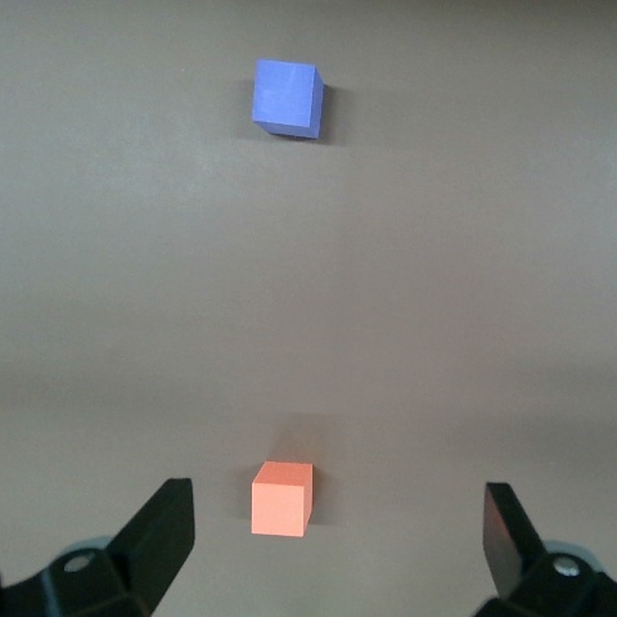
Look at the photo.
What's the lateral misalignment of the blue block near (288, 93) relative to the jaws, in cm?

7.4 centimetres to the left

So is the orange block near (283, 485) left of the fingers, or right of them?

left

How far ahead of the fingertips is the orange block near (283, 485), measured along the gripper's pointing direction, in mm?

383 millimetres

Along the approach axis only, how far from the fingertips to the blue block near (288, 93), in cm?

37.0 centimetres

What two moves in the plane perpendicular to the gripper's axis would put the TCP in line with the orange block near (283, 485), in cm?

9.1 centimetres to the left, 18.5 centimetres down

